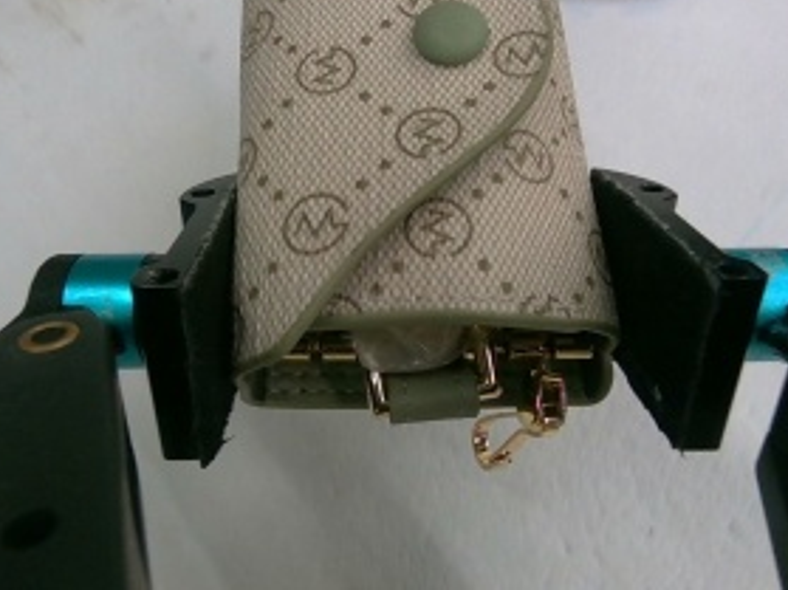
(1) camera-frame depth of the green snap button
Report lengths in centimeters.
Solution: 9.6 cm
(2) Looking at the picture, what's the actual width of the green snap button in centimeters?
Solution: 1.2 cm
